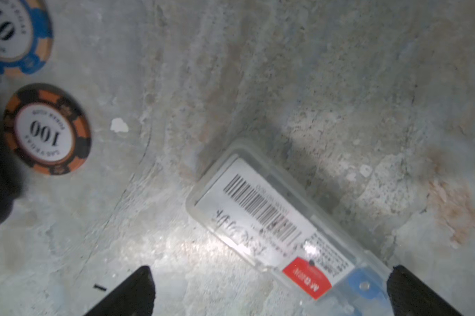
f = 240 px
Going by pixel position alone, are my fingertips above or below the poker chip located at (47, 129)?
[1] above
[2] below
[2]
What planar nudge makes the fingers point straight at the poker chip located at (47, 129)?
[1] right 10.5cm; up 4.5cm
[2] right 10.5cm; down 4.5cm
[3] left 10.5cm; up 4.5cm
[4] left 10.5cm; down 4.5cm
[3]
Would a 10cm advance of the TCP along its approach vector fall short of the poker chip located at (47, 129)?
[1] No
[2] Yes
[1]
